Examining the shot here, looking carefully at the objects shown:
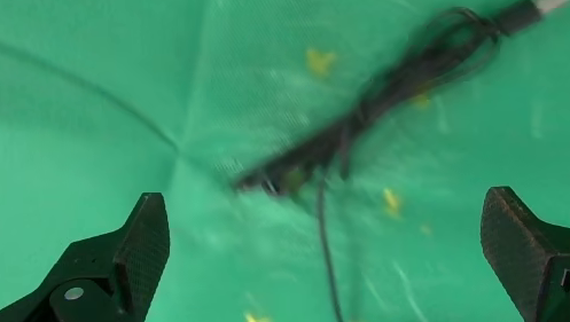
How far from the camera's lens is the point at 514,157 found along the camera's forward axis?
278mm

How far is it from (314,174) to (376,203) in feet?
0.13

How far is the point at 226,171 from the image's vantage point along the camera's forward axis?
0.25m

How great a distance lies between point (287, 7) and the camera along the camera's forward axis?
0.24 meters

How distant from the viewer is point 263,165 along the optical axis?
0.26 metres

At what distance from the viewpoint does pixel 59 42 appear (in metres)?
0.23

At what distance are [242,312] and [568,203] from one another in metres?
0.20

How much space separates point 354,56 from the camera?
25.1cm

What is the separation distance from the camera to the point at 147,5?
0.754 ft

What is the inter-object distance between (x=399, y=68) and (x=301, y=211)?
9.0 centimetres

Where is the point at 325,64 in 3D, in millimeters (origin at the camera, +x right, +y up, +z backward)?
(20, 47, -249)

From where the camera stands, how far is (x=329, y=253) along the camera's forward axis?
0.900 ft

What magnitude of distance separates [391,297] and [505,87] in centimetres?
13.3

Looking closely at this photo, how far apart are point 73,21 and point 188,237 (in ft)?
0.38

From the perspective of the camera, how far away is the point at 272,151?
0.26m

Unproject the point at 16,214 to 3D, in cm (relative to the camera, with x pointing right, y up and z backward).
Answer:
(-13.0, -2.6, -24.2)

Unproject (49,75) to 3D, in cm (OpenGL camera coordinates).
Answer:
(-10.7, 3.9, -22.9)

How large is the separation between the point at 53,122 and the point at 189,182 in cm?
6.9
